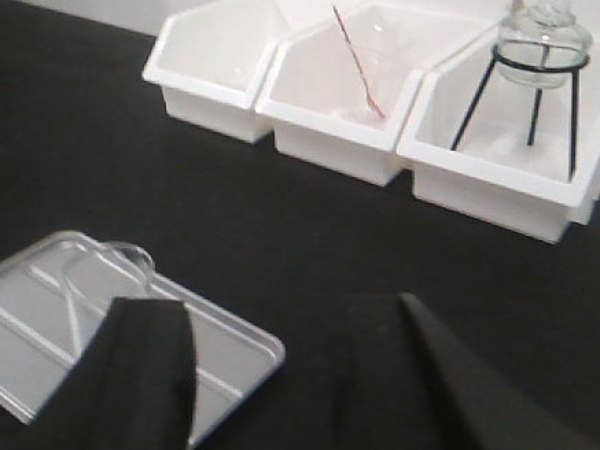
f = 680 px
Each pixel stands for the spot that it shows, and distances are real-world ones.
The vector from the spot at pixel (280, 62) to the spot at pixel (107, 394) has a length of 61cm.
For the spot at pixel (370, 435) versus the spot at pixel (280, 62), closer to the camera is the spot at pixel (370, 435).
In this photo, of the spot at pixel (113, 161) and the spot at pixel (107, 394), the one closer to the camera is the spot at pixel (107, 394).
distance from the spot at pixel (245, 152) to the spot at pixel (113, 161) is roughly 14cm
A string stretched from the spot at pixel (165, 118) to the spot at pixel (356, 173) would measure 25cm.
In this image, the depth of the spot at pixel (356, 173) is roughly 67cm.
